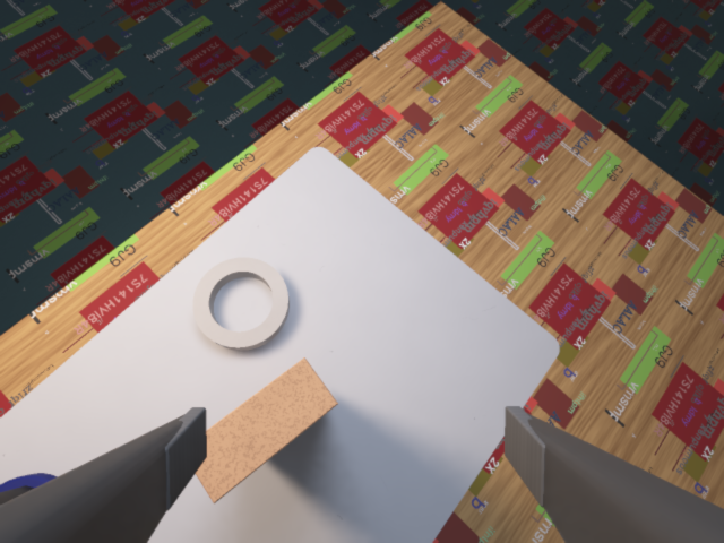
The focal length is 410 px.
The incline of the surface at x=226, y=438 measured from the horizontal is 0 degrees.
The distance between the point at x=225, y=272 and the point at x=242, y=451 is 295 mm.
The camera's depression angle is 70 degrees.
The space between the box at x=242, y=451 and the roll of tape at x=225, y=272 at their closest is 69 mm.
